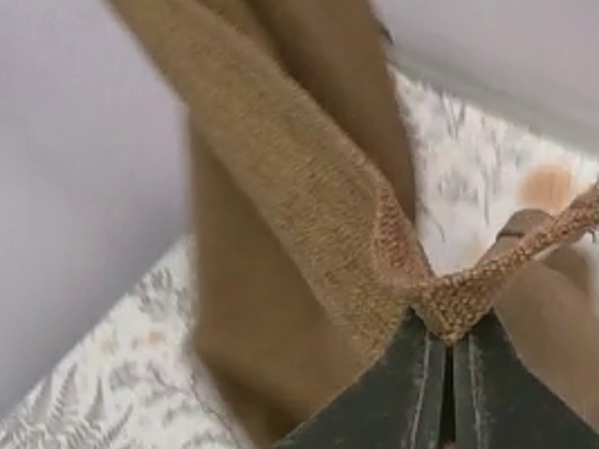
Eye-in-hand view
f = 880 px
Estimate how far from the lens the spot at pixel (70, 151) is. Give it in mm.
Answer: 687
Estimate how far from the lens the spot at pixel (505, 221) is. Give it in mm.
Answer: 607
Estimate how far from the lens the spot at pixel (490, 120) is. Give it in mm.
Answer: 670
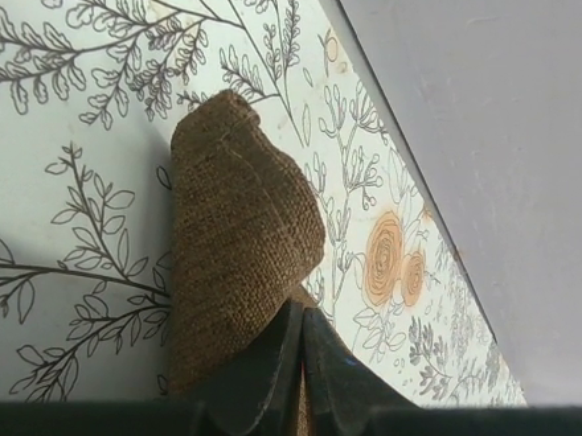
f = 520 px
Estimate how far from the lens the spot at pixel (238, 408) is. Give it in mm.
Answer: 75
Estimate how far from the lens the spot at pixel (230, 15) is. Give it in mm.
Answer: 120
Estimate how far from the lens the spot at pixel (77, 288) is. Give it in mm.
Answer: 94
